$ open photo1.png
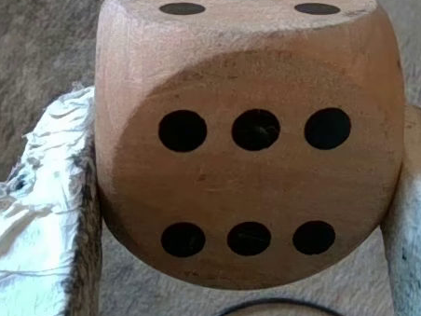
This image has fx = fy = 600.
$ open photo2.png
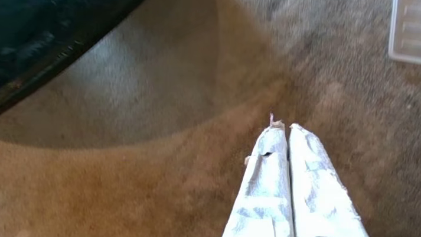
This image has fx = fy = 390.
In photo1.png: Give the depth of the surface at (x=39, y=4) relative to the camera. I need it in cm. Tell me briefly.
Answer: About 65.7 cm.
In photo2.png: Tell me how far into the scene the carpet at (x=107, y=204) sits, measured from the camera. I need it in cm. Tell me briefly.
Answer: 67.9 cm or so.
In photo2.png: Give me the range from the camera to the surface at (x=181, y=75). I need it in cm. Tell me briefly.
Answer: Approximately 71.6 cm.
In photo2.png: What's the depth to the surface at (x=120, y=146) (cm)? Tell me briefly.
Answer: It's roughly 70.0 cm from the lens.
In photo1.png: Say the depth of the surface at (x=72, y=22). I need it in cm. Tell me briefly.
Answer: Somewhere near 65.7 cm.
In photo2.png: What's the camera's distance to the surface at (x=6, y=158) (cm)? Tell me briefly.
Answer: It's about 72.2 cm away.
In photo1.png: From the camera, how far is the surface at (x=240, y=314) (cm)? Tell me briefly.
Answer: It's roughly 65.3 cm from the lens.
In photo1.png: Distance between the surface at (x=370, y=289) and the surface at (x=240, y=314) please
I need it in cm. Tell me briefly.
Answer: The distance is about 14.2 cm.
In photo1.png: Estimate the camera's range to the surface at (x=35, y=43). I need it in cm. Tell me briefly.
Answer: About 65.5 cm from the camera.
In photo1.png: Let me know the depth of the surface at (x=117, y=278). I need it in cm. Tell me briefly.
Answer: 64.5 cm from the camera.
